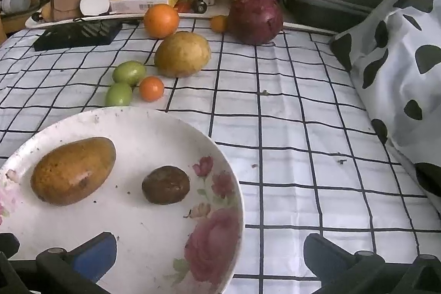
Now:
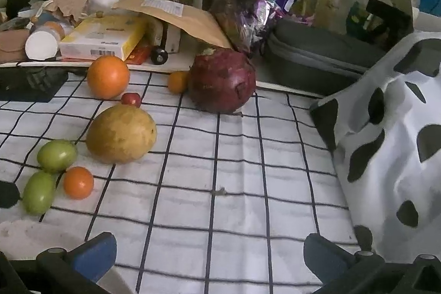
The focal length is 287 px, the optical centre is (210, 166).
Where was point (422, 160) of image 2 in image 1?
[421, 72]
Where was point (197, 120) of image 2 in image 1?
[238, 49]
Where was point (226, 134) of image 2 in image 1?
[263, 58]
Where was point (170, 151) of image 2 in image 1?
[220, 69]
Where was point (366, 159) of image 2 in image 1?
[375, 70]
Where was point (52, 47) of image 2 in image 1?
[104, 4]
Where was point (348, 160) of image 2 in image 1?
[362, 74]
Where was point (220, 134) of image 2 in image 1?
[258, 58]
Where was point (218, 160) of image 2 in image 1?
[259, 74]
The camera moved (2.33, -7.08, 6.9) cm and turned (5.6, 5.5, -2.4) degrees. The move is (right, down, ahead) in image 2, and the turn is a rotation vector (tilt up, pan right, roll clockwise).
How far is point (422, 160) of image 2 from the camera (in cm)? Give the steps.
Same point in image 1: (421, 72)
Lens distortion: too large to triangulate
Depth ~ 22.6 cm
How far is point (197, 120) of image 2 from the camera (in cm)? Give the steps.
Same point in image 1: (238, 49)
Lens distortion: too large to triangulate
Depth ~ 31.3 cm
